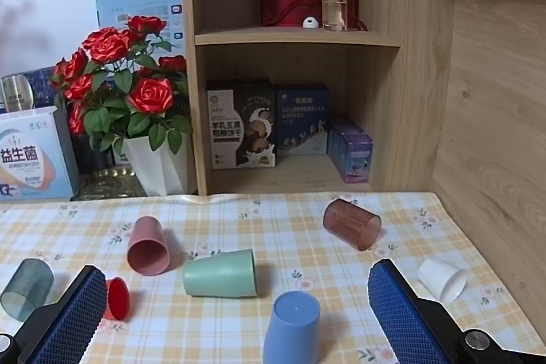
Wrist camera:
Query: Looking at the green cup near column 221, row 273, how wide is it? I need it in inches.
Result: about 2.6 in
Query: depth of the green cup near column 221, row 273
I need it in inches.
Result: about 19.3 in
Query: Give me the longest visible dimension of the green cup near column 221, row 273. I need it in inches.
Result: about 4.1 in
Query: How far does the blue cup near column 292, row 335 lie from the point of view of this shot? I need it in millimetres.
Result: about 349 mm
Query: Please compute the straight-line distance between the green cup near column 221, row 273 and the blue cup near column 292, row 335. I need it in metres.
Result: about 0.166 m
